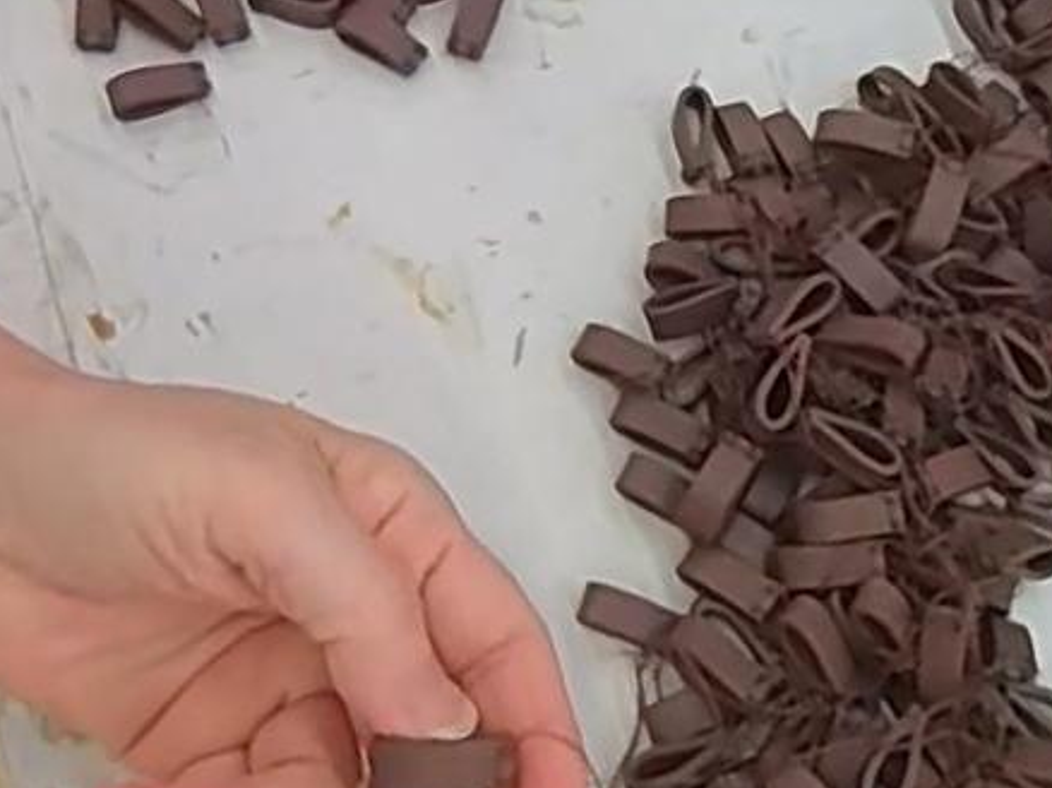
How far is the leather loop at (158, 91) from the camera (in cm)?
33.9
